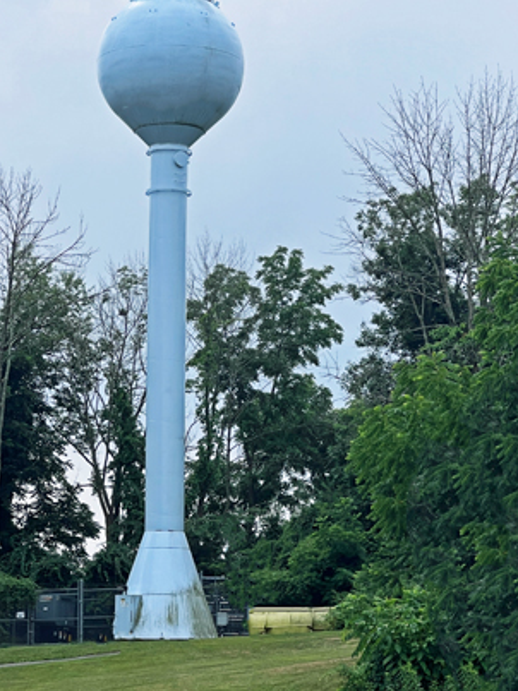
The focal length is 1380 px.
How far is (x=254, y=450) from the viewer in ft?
206

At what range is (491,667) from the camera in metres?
23.0

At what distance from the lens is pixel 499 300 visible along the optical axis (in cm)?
2448

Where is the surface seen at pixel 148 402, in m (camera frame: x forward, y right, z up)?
(44.66, -3.59, -1.84)

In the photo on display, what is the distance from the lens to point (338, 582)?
50.2 meters

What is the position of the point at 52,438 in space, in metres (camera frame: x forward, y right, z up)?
(60.46, -9.08, -4.07)

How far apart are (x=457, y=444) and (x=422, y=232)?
2839 cm

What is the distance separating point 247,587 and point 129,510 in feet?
21.0

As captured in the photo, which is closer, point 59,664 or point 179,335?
point 59,664

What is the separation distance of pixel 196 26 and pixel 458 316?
56.8 ft

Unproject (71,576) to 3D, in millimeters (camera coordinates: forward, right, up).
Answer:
(55921, -7640, -9420)

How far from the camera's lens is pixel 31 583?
1998 inches

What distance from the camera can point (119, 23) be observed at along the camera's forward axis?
147ft

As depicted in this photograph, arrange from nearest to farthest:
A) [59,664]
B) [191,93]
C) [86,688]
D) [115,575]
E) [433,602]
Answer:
[433,602] < [86,688] < [59,664] < [191,93] < [115,575]

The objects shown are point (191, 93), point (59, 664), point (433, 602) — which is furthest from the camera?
point (191, 93)

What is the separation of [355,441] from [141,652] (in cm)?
1458

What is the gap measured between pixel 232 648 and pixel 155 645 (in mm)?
4198

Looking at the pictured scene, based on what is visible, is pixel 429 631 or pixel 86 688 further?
pixel 86 688

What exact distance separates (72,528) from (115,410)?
613cm

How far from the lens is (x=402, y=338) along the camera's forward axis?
191 feet

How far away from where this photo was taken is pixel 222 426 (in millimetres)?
62226

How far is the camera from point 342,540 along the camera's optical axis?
50.6m

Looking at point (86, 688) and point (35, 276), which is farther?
point (35, 276)
